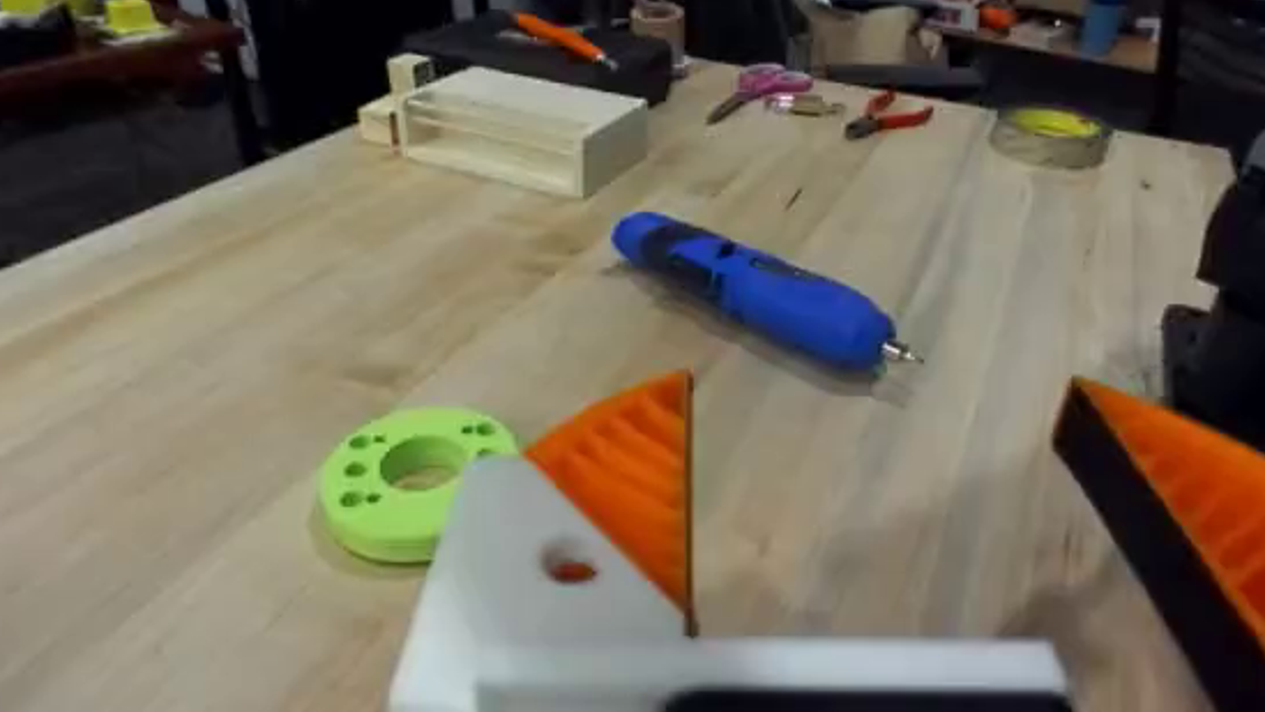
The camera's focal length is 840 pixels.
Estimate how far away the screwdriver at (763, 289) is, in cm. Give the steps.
Real size: about 4.7 cm
Edges: (745, 329), (778, 258)
Size in the image = sqrt((778 - 745)^2 + (329 - 258)^2) = 78 px
Depth = focal length * real size / size in the image = 840 * 4.7 / 78 = 50.6 cm
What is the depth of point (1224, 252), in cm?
39.8
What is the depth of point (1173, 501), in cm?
16.4
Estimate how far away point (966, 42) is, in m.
2.073
